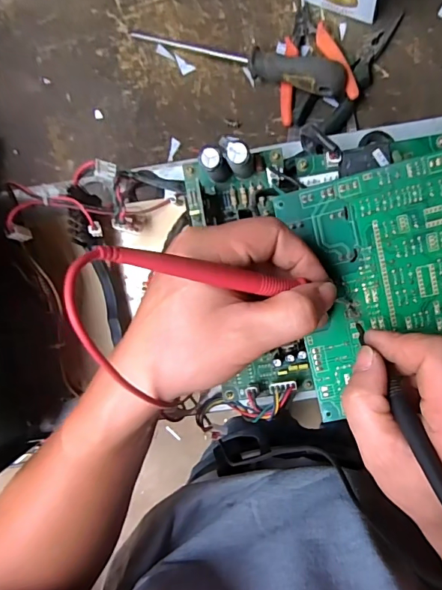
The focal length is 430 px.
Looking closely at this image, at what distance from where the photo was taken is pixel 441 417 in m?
0.177

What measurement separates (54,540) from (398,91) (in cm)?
53.1

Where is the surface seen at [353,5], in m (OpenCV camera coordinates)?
(0.144, -0.282, 0.487)

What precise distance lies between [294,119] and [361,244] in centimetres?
29.9

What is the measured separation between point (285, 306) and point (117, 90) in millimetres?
426

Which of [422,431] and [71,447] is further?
[71,447]

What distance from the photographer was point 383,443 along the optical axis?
0.193 meters

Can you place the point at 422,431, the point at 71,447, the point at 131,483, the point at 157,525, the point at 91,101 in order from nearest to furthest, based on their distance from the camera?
the point at 422,431 < the point at 71,447 < the point at 131,483 < the point at 157,525 < the point at 91,101

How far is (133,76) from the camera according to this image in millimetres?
547

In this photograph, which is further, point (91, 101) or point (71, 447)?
point (91, 101)

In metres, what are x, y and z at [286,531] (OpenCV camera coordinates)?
(0.052, 0.187, 0.304)

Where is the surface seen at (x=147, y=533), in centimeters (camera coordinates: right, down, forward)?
(-5.8, 19.9, 33.9)

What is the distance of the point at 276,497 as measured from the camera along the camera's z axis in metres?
0.346

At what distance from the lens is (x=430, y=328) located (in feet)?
0.808

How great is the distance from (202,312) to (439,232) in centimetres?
14.9

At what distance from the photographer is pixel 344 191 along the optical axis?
0.260 m

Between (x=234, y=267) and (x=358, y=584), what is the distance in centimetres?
21.5

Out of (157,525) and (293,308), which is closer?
(293,308)

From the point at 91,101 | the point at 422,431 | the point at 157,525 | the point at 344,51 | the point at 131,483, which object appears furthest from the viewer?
the point at 91,101

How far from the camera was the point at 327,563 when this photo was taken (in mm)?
258

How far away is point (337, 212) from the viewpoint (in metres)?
0.261

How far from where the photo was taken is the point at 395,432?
7.62 inches

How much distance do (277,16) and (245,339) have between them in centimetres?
44.6
